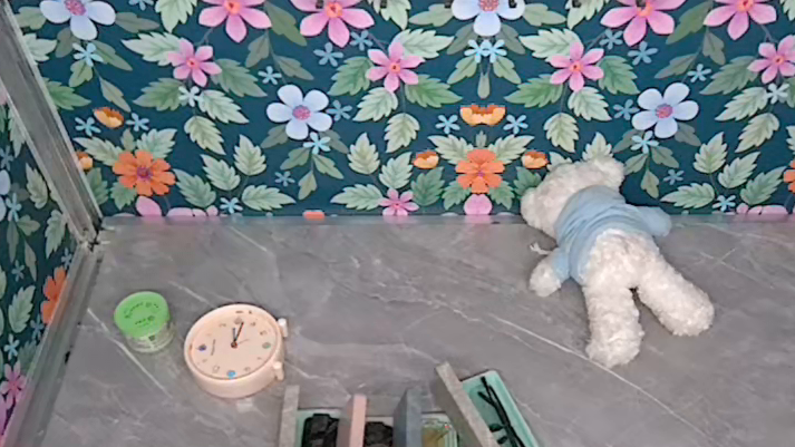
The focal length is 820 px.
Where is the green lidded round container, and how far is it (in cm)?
(143, 318), 105.1 cm
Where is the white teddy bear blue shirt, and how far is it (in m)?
(595, 232), 1.083 m
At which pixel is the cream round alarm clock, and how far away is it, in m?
(233, 349), 1.047 m
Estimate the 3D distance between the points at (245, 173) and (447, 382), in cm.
47.8
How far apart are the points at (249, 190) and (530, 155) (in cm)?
42.1
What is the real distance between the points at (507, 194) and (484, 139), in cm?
10.2
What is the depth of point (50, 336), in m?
1.16
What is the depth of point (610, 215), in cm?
110.1
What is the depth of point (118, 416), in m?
1.02
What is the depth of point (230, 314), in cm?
107.8
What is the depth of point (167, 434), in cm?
100.3
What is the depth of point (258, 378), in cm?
101.7
